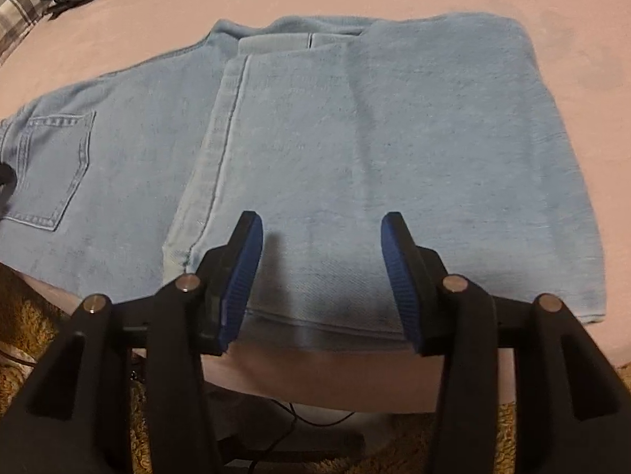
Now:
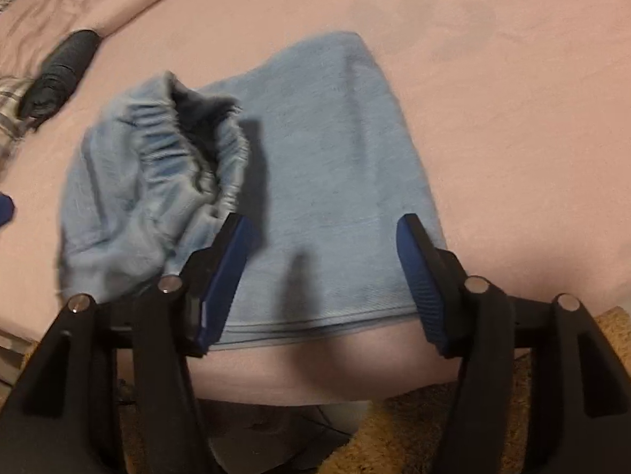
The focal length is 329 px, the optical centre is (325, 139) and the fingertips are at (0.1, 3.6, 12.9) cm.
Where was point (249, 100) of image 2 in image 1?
[413, 52]
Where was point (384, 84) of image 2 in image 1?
[548, 91]
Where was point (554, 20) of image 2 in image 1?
out of view
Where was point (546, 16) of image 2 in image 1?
out of view
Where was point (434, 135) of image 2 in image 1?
[590, 156]
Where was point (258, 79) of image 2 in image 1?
[430, 32]
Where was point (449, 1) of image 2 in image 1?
[585, 35]
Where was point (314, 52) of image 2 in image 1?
[496, 32]
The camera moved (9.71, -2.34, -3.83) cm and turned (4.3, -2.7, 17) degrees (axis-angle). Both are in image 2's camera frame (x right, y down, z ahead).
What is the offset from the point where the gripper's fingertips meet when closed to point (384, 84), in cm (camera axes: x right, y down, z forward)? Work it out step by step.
Match in image 1: (548, 91)
Lens distortion: too large to triangulate
Depth: about 21.0 cm
Right of the camera = (x - centre x) * depth / focal length = (384 - 325) * 21.0 / 329 = 3.8 cm
Down from the camera = (y - centre y) * depth / focal length = (84 - 139) * 21.0 / 329 = -3.5 cm
Offset = (right, down, depth) - fingertips = (3.8, -3.5, 21.0) - (0.1, 3.6, 12.9) = (3.7, -7.1, 8.1) cm
Between the fingers? no
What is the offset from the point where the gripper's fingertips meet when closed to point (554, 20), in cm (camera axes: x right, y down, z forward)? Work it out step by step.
Match in image 1: out of view, so can't triangulate
Depth: about 18.9 cm
Right of the camera: about 17.1 cm
Down from the camera: about -8.9 cm
Offset = (right, down, depth) - fingertips = (17.1, -8.9, 18.9) - (0.1, 3.6, 12.9) = (17.0, -12.5, 6.0) cm
Between the fingers? no
